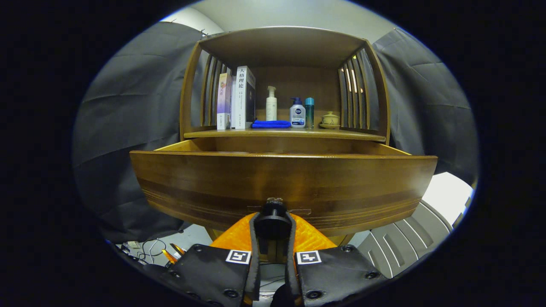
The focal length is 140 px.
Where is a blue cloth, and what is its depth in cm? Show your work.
Pixel: (260, 124)
Endpoints: (252, 124), (290, 124)
Size in the image = 290 - 252 = 38 px
True size ≈ 12.9 cm
Depth = focal length · true size / size in the image = 140 · 12.9 / 38 = 47.5 cm
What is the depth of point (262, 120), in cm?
60.6
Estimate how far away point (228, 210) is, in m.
0.15
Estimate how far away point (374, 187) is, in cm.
13.7
